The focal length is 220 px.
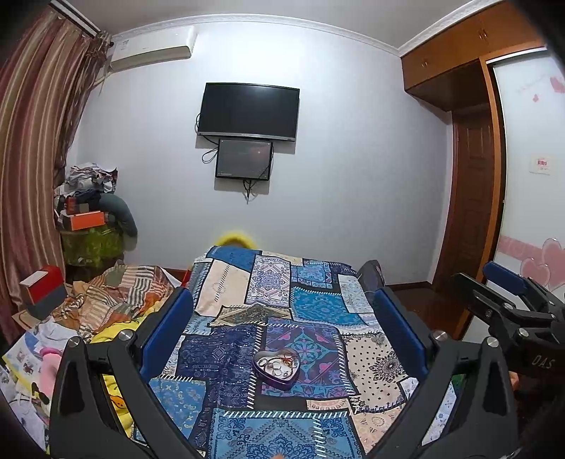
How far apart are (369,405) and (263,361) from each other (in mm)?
239

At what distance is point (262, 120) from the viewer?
140.3cm

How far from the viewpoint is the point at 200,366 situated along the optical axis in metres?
0.37

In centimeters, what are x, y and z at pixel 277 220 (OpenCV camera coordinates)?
(-4.7, -5.1, 164.1)

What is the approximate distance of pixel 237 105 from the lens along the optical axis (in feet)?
4.44

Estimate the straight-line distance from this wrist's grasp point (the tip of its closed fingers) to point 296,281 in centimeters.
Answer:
78.1

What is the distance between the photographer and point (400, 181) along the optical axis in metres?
1.71

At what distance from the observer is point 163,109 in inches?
52.67

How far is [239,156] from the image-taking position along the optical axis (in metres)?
1.43

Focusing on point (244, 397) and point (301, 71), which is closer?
point (244, 397)

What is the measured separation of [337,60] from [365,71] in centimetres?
27.2

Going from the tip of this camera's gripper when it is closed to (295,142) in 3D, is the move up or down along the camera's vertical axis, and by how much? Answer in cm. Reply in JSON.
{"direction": "up", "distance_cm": 66.9}

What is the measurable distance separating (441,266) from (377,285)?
92.5 centimetres

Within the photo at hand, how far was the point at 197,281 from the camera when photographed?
730 millimetres

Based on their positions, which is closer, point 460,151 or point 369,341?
point 369,341

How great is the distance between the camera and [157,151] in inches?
55.26

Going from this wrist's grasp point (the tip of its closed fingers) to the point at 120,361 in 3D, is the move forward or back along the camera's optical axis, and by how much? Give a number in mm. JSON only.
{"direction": "back", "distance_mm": 81}

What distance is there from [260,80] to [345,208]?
1226mm

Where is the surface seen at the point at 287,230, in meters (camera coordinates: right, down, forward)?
(0.033, 0.019, 1.666)

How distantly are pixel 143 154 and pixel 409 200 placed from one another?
91.38 inches

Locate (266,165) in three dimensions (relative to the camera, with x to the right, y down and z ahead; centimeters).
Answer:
(-12.2, -43.4, 147.1)

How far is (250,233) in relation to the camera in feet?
5.36

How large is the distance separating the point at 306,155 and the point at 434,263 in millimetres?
1769

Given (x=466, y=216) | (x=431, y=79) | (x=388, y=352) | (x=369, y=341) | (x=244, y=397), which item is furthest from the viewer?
(x=466, y=216)

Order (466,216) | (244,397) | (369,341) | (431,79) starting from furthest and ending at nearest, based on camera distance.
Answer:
(466,216)
(431,79)
(369,341)
(244,397)

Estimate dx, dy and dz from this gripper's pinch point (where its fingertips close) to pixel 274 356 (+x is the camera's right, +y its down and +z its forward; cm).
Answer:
(-1.9, 23.3, 26.5)

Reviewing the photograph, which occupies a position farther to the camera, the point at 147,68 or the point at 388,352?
the point at 147,68
